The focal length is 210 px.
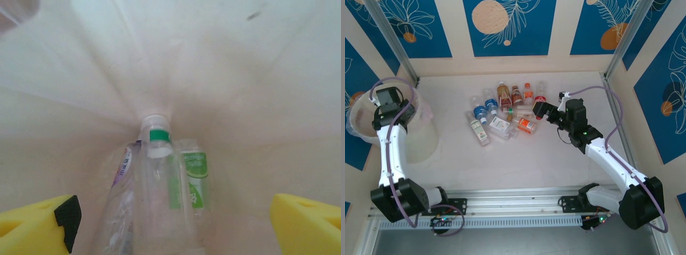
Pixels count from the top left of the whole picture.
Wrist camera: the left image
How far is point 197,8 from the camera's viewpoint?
0.11 metres

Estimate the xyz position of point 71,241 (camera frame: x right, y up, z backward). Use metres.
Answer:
(-0.042, -0.049, -0.088)

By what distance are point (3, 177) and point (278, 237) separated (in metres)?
0.24

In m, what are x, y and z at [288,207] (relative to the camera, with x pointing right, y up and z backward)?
(0.045, -0.031, -0.079)

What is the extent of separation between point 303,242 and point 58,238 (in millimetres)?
89

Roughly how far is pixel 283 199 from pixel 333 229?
22mm

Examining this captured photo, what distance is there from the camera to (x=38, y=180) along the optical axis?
0.24m

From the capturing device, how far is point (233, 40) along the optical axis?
12.9 centimetres

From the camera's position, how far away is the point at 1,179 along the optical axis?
20.7 centimetres

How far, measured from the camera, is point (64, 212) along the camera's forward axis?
0.08 m

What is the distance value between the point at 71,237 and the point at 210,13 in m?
0.13

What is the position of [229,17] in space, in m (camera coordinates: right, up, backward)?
(0.032, 0.061, -0.114)

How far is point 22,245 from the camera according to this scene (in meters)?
0.06

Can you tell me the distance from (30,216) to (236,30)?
0.13m

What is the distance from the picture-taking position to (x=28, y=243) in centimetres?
6.4

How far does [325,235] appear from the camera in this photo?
0.199ft

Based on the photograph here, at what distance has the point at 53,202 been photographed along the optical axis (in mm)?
82
